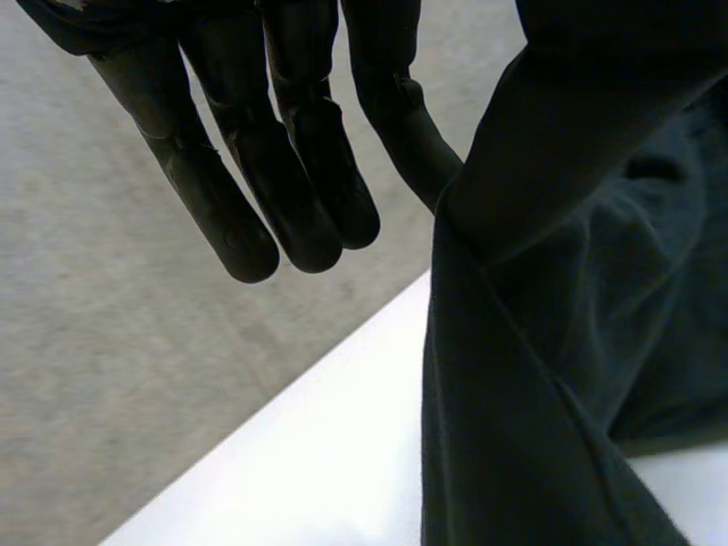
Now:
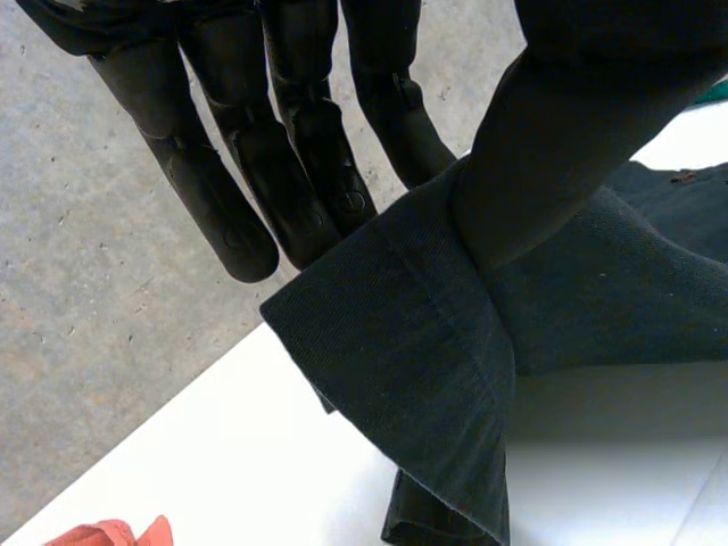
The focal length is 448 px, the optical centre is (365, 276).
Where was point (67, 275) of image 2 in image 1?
[60, 381]
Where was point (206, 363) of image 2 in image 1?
[182, 466]
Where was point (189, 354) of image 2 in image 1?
[166, 457]
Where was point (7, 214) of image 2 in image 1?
[13, 325]
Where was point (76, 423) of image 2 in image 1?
[45, 532]
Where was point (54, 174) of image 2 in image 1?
[61, 289]
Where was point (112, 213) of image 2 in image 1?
[109, 323]
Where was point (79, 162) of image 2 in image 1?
[85, 278]
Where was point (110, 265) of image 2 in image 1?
[102, 371]
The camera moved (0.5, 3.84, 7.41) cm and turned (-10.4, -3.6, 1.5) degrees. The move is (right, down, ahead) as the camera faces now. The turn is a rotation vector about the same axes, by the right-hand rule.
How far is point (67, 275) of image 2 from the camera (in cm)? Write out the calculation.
In image 1: (60, 381)
Lens distortion: small
Corrected for the turn = (60, 381) rotated by (10.4, 3.6, -1.5) degrees = (108, 302)
Disparity in x = 108 - 67 = 41 px
Pixels from centre = 108 - 365 = -257 px
Depth = (focal length × move right - pixels from centre × move ahead) / disparity = (448 × 0.5 - (-257) × 7.41) / 41 = (224 - (-1904.37)) / 41 = 2128.37 / 41 = 51.9 cm
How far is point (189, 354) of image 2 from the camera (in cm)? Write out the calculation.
In image 1: (166, 457)
Lens distortion: small
Corrected for the turn = (166, 457) rotated by (10.4, 3.6, -1.5) degrees = (212, 369)
Disparity in x = 212 - 189 = 23 px
Pixels from centre = 212 - 365 = -153 px
Depth = (focal length × move right - pixels from centre × move ahead) / disparity = (448 × 0.5 - (-153) × 7.41) / 23 = (224 - (-1133.73)) / 23 = 1357.73 / 23 = 59.0 cm
